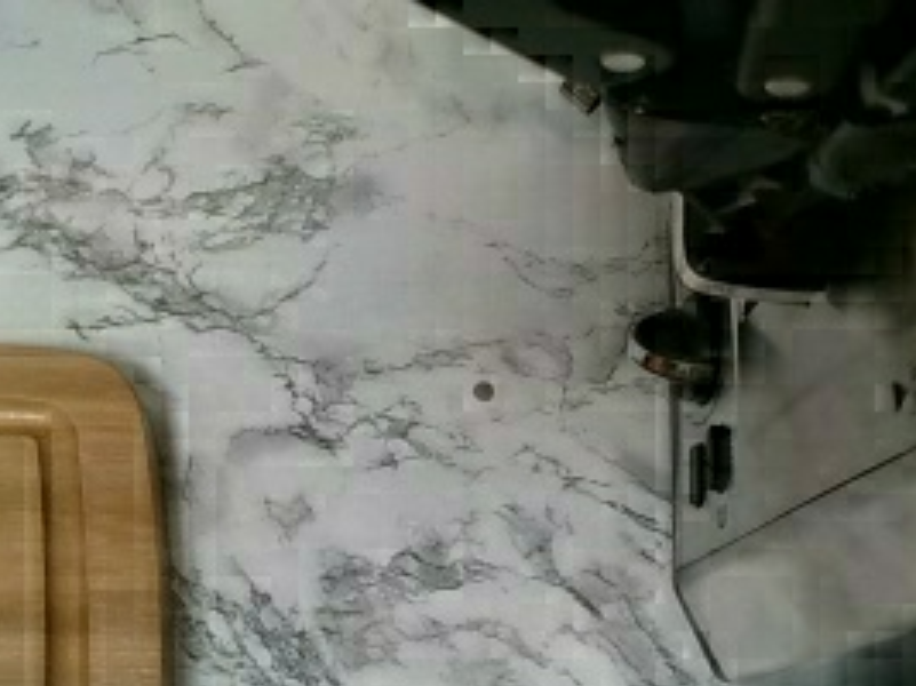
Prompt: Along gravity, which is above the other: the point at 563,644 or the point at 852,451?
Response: the point at 852,451

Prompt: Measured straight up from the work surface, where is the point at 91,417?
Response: 2.0 centimetres

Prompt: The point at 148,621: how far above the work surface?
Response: 1.9 centimetres

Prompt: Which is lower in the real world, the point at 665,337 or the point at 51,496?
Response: the point at 51,496

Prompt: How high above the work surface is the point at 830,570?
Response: 10.3 centimetres

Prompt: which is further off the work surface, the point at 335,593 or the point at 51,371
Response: the point at 51,371

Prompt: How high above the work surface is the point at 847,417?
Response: 12.3 centimetres

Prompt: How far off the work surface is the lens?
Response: 29.0 centimetres

